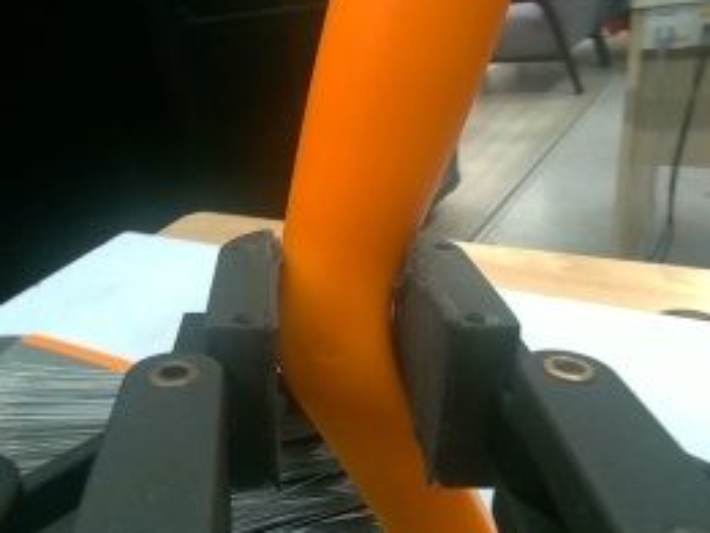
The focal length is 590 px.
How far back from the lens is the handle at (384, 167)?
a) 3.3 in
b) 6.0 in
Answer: a
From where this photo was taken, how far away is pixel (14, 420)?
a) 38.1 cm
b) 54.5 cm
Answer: a
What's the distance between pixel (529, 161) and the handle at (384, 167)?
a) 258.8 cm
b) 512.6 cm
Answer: a
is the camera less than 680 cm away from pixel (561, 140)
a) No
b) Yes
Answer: b
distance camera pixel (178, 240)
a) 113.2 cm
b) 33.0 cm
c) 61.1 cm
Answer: c
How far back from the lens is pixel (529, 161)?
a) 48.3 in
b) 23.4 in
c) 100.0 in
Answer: c
